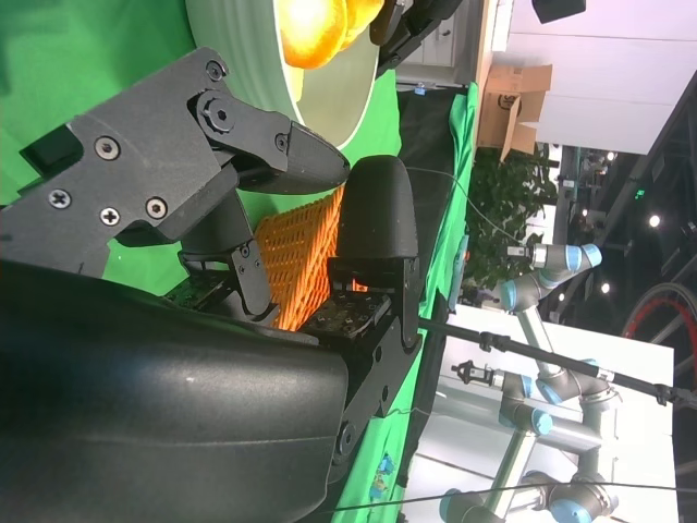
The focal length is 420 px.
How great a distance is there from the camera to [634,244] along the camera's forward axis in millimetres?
4977

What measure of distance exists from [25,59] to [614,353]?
2089 millimetres

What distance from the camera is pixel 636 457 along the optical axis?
1.630 m

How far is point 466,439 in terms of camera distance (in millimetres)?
1751

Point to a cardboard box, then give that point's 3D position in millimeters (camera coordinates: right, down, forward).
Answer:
(522, 104), at (868, -805, 2166)

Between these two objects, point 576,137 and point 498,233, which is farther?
point 498,233

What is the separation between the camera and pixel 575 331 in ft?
6.048

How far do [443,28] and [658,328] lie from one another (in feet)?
14.262

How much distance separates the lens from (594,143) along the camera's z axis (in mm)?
2450

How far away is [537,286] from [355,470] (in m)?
1.037

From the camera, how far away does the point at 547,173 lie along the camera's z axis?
166.99 inches

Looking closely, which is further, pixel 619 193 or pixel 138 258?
pixel 619 193

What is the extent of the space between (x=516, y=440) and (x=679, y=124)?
4.627 metres

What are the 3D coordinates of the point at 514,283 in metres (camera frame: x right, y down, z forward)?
(0.602, 0.087, 1.581)

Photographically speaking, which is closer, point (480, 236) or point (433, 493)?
point (433, 493)

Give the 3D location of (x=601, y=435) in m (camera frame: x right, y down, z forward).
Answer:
(0.881, 0.620, 1.488)

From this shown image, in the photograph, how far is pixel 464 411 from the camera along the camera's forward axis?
1.603m

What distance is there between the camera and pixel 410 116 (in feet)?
4.045
